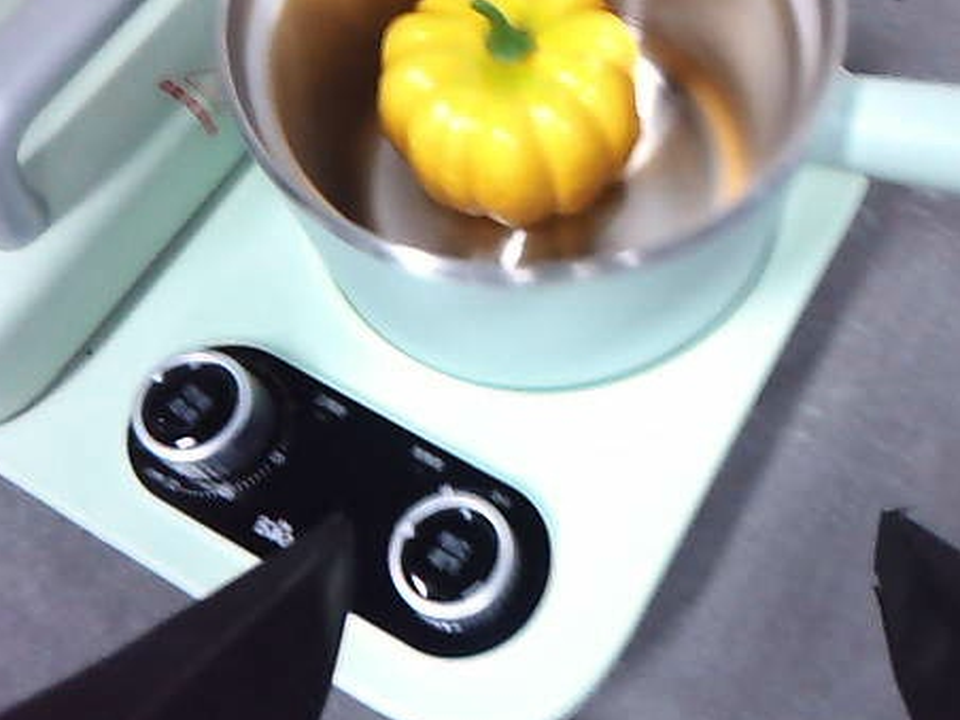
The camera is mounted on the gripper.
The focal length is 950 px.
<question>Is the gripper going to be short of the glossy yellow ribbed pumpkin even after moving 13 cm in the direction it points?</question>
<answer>yes</answer>
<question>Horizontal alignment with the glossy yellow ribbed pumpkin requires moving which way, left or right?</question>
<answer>left</answer>
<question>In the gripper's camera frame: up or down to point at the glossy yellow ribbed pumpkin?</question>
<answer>up</answer>
